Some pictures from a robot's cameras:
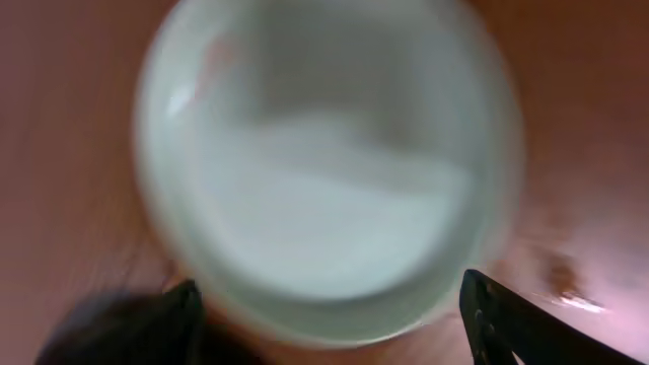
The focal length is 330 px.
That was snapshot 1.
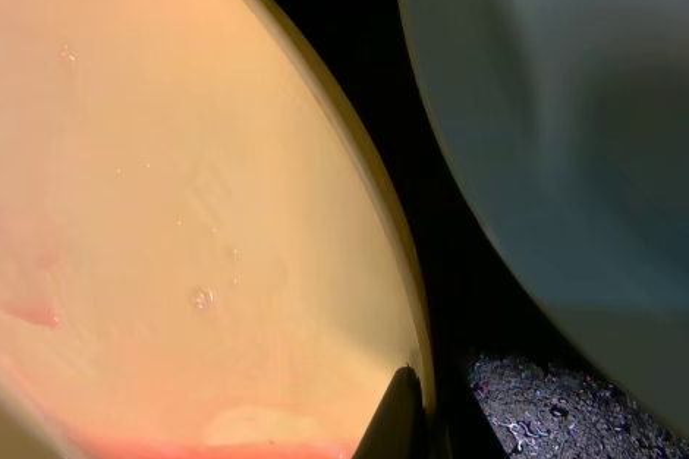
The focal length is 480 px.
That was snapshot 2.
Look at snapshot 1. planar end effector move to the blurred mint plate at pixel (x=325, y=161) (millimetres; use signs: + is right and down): (1, -8)
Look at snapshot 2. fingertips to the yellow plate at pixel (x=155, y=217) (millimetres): 85
